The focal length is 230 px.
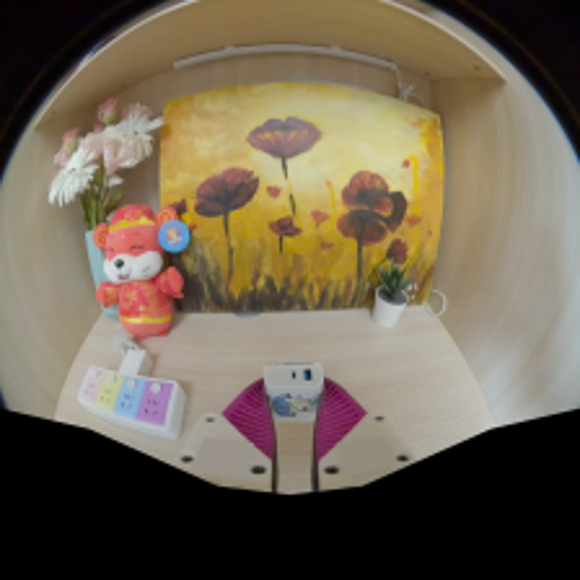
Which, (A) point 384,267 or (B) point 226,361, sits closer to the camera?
(B) point 226,361

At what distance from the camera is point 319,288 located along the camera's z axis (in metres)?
0.39

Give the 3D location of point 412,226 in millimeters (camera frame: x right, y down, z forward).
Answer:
(215, -110, 346)

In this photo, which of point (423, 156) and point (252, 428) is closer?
point (252, 428)

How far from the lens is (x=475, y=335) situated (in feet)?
0.90

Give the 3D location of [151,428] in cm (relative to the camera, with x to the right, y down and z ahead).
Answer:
(-16.4, 16.4, 18.8)

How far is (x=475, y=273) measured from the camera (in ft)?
0.91

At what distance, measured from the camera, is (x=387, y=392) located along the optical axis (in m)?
0.27

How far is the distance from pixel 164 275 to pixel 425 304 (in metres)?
0.50

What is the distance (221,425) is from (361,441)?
64 millimetres

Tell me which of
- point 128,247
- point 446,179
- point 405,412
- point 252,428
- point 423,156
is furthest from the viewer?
point 446,179

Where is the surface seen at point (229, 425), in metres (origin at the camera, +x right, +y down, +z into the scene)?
(-0.029, 0.064, 0.090)

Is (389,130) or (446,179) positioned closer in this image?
(389,130)

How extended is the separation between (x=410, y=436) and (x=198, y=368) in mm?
313

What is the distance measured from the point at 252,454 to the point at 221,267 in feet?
1.07

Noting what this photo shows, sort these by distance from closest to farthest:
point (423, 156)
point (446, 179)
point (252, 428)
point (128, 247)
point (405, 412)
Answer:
point (252, 428) < point (405, 412) < point (128, 247) < point (423, 156) < point (446, 179)

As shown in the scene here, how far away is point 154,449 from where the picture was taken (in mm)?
187

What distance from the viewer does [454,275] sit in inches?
13.13

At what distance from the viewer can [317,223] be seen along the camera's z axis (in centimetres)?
34.2

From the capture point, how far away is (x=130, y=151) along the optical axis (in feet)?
0.72

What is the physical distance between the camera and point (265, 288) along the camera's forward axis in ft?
1.26

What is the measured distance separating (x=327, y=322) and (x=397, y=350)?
0.432 feet

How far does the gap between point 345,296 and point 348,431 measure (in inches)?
12.79
